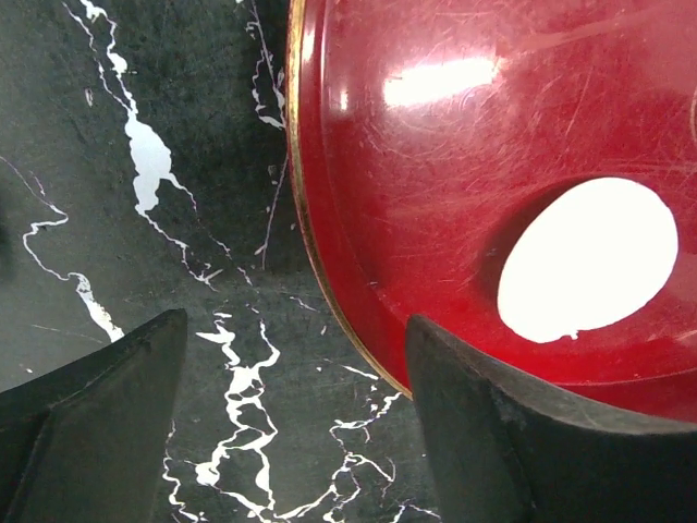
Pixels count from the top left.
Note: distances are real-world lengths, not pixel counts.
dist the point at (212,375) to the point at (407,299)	0.082 metres
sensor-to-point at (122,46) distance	0.108 metres
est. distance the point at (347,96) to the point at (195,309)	0.088 metres
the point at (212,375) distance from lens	0.181 metres
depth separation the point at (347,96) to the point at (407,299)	0.047 metres
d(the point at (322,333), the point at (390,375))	0.034 metres
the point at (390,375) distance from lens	0.156 metres
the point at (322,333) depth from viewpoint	0.178 metres
